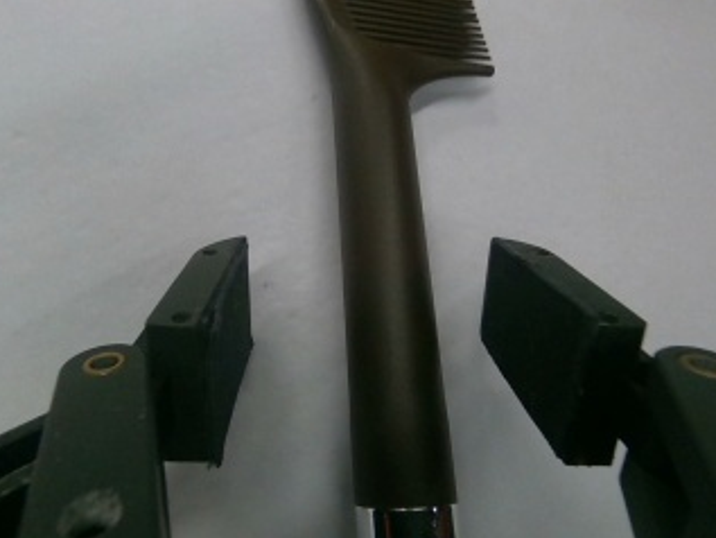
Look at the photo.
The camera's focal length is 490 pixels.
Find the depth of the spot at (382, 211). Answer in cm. Approximately 9.7 cm.
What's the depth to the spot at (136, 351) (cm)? Around 6.2 cm.
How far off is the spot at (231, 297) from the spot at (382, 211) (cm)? My estimate is 3.5 cm.
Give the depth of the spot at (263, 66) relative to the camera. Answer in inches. The spot at (263, 66) sits about 5.2 in away.
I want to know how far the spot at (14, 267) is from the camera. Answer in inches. Depth: 4.0 in.
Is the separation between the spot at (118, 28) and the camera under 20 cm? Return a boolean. true
